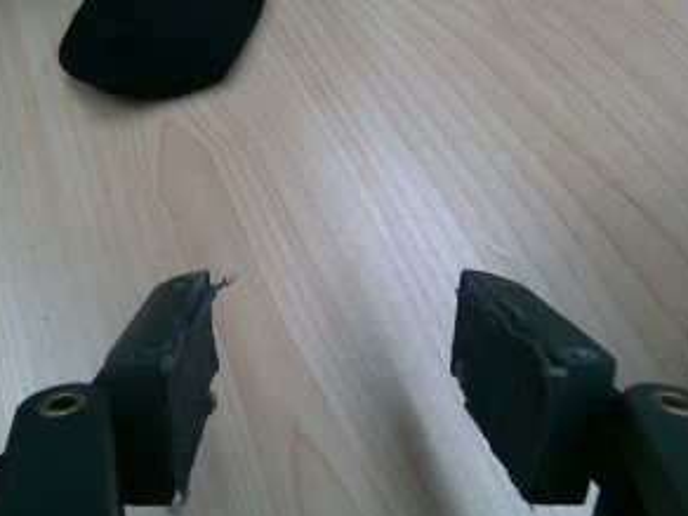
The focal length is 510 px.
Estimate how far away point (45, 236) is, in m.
0.19
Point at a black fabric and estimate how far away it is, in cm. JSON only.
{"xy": [149, 50], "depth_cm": 20.0}
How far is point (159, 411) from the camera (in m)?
0.07
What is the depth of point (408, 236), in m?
0.17
